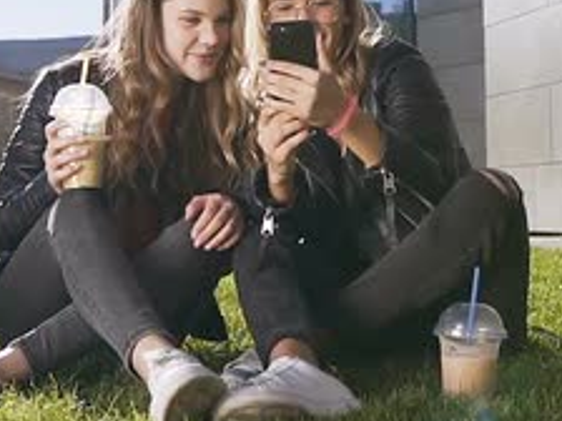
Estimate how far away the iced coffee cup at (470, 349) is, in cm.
264.8
